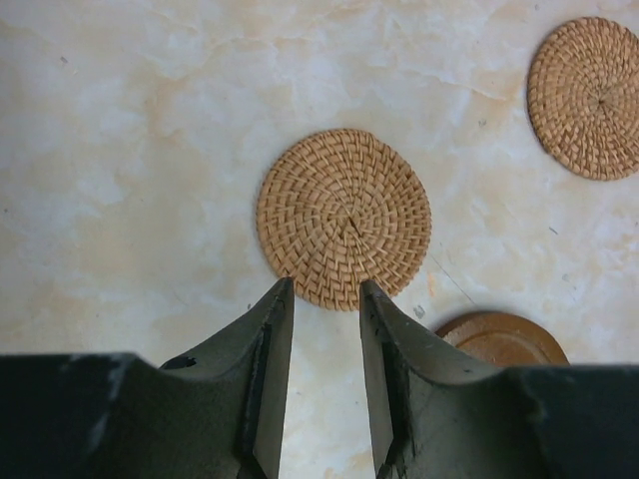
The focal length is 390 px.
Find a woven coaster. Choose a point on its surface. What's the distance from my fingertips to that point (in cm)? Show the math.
Where the fingertips would meet: at (327, 290), depth ≈ 14.9 cm
Woven coaster: at (344, 210), depth ≈ 21.3 cm
Forward = object depth - fingertip depth = 21.3 - 14.9 = 6.4 cm
Right of the fingertips ≈ 1.0 cm
Down from the fingertips ≈ -3.6 cm
Distance = √(forward² + right² + down²) = √(6.4² + 1.0² + (-3.6)²) = 7.4 cm
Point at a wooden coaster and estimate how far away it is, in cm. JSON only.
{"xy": [500, 338], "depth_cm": 22.7}
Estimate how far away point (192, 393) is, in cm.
4.5
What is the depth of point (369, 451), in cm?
21.7
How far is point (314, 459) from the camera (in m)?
0.210
